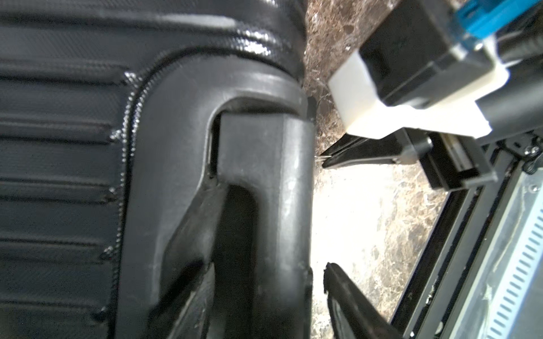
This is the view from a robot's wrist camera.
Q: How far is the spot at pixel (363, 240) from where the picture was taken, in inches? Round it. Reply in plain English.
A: From where the picture was taken, the spot at pixel (363, 240) is about 11 in away.
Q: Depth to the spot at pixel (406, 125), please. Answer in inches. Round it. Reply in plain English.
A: The camera sees the spot at pixel (406, 125) at a depth of 3 in.
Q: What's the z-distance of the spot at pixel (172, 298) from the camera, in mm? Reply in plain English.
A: The range from the camera to the spot at pixel (172, 298) is 80 mm.
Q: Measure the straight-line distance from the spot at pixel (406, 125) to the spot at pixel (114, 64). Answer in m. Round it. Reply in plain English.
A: Between the spot at pixel (406, 125) and the spot at pixel (114, 64), the distance is 0.12 m.
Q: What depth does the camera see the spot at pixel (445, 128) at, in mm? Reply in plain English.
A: The distance from the camera to the spot at pixel (445, 128) is 102 mm.
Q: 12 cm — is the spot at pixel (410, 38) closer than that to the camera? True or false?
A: true
